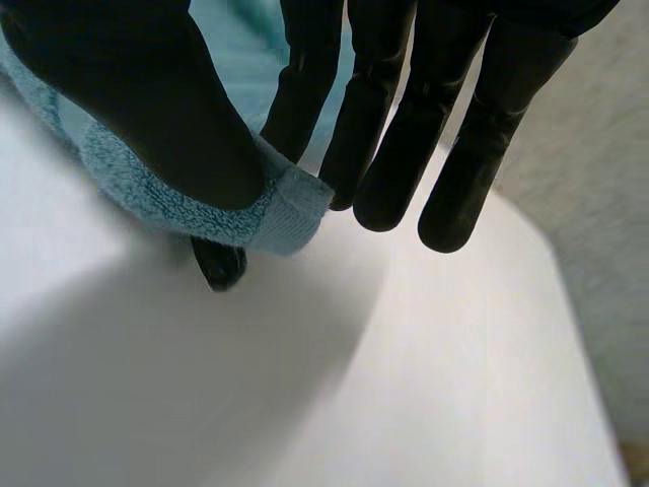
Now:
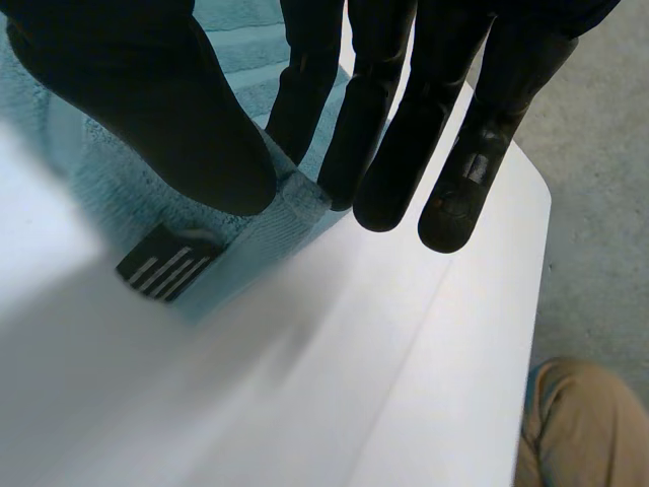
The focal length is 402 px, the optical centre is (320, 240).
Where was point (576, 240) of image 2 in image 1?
[586, 290]
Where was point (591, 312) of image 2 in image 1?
[622, 372]
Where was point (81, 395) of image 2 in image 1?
out of view
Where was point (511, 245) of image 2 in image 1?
[537, 312]
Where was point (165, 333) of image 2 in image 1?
out of view
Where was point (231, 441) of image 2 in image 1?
out of view
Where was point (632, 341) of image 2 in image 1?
out of view
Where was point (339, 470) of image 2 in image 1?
out of view
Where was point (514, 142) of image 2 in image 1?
[494, 191]
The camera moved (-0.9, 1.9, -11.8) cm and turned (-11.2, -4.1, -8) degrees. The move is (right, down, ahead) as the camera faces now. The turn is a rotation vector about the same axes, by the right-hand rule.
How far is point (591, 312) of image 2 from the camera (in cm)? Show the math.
In image 1: (622, 372)
Lens distortion: small
Without the rotation = (622, 372) rotated by (11.2, 4.1, 8) degrees = (635, 336)
Disparity in x = 635 - 591 = 44 px
Pixels from centre = 635 - 320 = 315 px
Depth = (focal length × move right - pixels from centre × move ahead) / disparity = (402 × (-0.9) - 315 × (-11.8)) / 44 = (-361.8 - (-3717)) / 44 = 3355.2 / 44 = 76.3 cm
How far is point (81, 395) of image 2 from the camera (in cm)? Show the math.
In image 1: out of view, so can't triangulate
Depth by eye ≈ 15.4 cm
